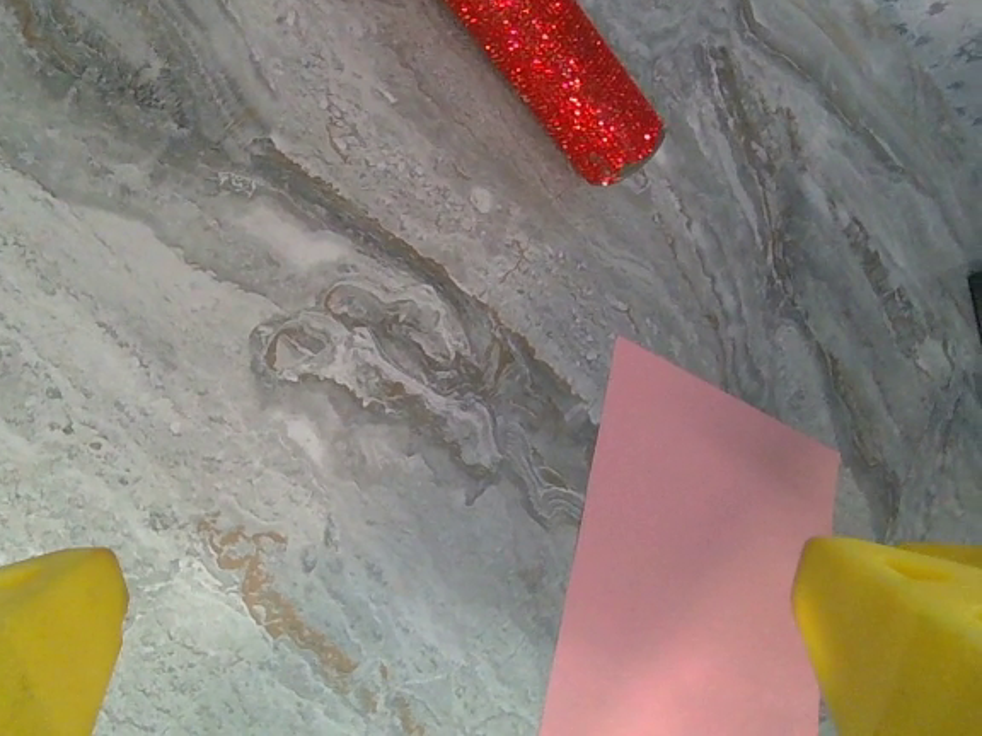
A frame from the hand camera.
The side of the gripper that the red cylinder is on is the right.
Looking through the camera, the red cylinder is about 246 mm away.
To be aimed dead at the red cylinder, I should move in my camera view up.
